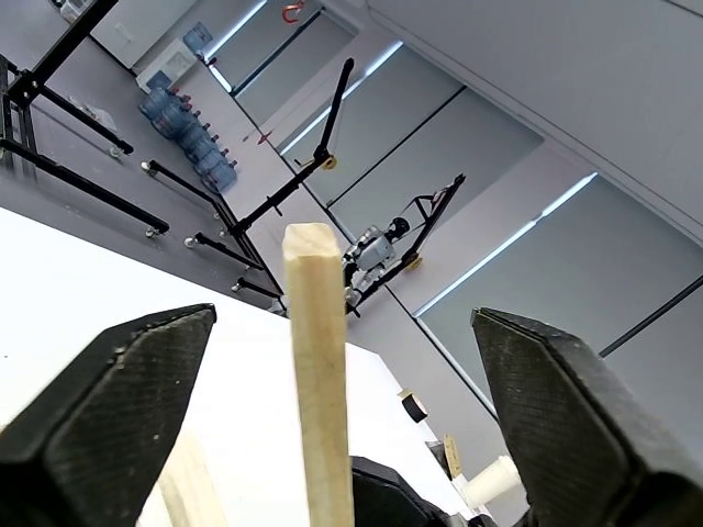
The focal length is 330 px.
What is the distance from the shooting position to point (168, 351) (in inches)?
2.98

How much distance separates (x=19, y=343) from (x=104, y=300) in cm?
11.2

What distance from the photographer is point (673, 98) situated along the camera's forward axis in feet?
5.350

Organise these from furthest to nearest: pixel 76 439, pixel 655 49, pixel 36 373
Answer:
pixel 655 49 → pixel 36 373 → pixel 76 439

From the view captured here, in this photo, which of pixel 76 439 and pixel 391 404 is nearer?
pixel 76 439

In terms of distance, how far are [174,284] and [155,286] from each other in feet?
0.130

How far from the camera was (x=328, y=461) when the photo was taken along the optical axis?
84 millimetres

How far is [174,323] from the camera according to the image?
7.8 cm

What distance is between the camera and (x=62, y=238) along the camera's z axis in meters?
0.378

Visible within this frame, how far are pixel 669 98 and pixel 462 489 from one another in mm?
2109

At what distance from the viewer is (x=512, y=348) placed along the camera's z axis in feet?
0.256

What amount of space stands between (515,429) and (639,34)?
93.15 inches

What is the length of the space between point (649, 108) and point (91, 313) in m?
2.544

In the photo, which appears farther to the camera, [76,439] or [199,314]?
[199,314]

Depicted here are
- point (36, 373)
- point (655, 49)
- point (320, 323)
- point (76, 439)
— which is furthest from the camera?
point (655, 49)

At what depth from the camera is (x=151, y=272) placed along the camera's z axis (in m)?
0.476

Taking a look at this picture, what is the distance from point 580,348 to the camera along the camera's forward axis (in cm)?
6.5

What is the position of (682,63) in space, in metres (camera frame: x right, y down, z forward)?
(1.525, -1.032, 1.491)

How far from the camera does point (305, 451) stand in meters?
0.083

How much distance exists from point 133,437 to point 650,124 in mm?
2611

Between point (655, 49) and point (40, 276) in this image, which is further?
point (655, 49)

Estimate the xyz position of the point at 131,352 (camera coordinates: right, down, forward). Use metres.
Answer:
(-0.042, 0.012, 0.064)

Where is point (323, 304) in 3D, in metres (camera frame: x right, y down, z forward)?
(-0.006, 0.004, 0.071)
